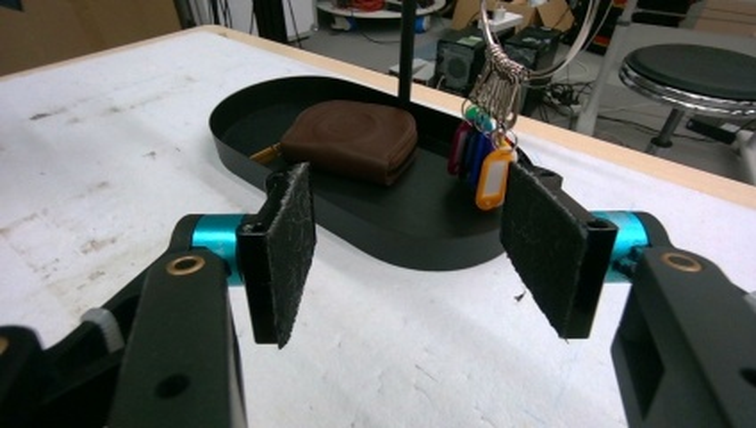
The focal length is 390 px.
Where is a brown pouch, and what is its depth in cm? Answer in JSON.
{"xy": [353, 138], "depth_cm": 31.6}
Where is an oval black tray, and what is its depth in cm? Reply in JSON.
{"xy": [412, 222], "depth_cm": 28.1}
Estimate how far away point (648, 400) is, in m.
0.068
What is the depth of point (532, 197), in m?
0.096
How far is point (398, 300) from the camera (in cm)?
23.1
